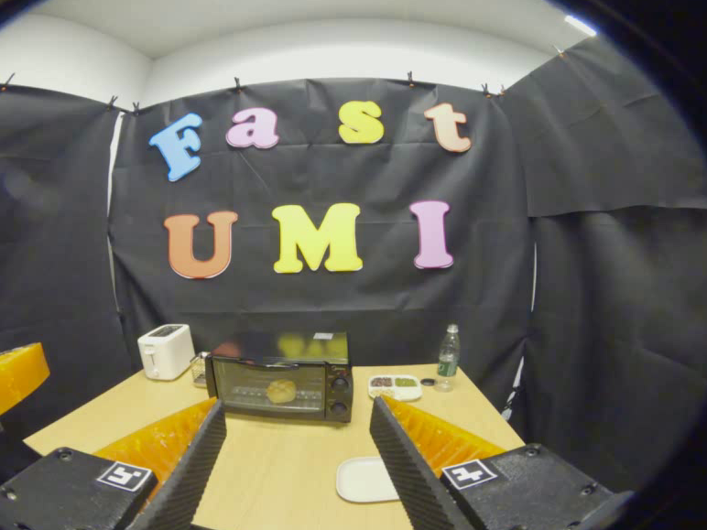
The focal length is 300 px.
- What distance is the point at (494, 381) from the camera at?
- 1100 mm.
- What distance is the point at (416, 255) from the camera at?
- 1141 mm.
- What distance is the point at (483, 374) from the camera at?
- 1100 mm.
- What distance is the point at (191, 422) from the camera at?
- 100 mm.
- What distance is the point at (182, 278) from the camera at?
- 1004 mm.
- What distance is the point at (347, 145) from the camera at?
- 1146 mm.
